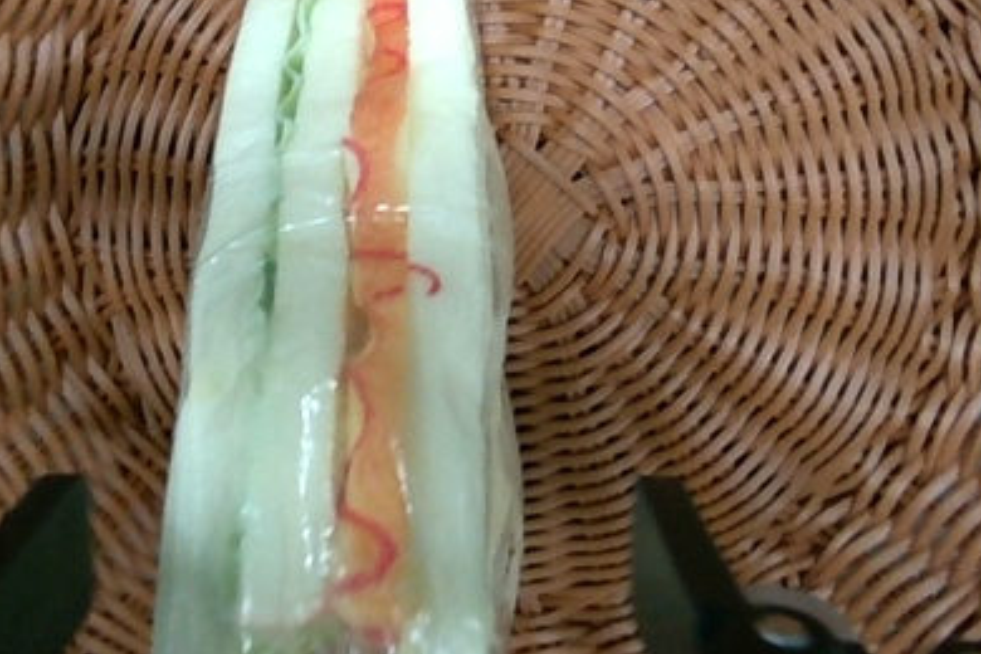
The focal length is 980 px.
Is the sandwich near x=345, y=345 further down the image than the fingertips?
no
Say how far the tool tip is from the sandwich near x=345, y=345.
2.9 centimetres
